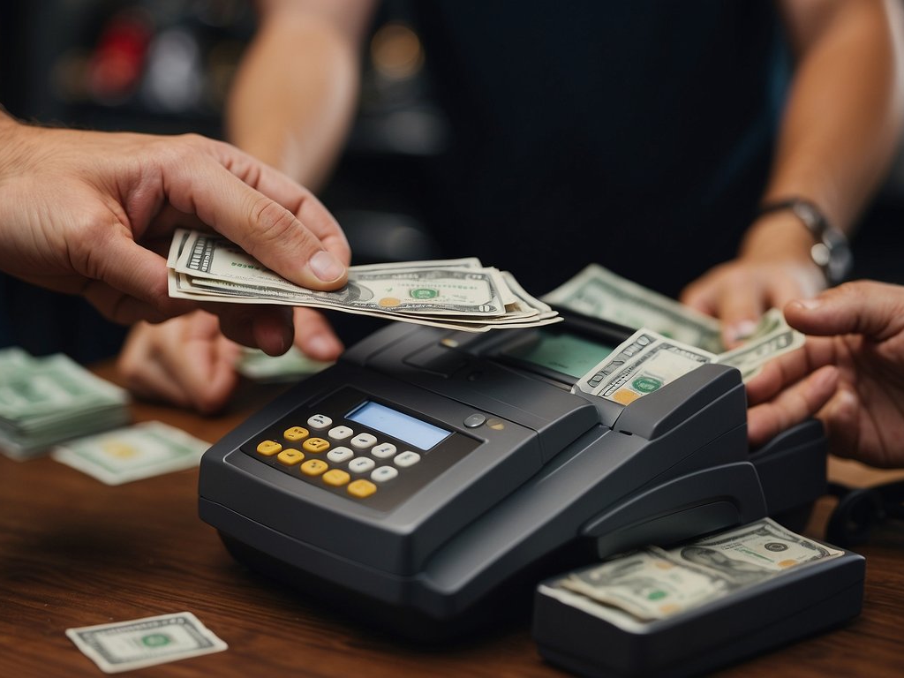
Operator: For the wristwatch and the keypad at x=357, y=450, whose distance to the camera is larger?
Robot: wristwatch
